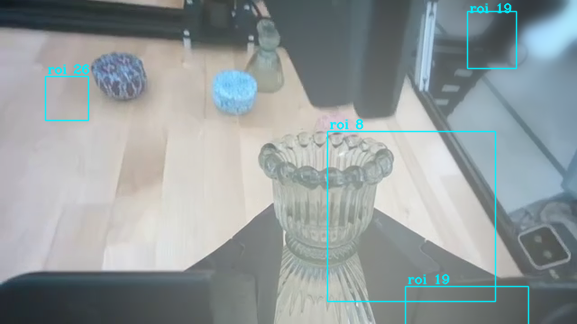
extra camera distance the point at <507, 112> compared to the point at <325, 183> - 2062 millimetres.
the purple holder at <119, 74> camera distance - 380 millimetres.
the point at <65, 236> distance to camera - 290 millimetres.
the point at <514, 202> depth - 1614 millimetres.
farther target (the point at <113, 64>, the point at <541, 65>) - The point at <541, 65>.
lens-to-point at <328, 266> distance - 91 millimetres.
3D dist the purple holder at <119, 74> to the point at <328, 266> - 403 millimetres.
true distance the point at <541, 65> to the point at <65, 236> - 3710 millimetres.
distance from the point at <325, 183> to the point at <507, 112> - 2633 millimetres.
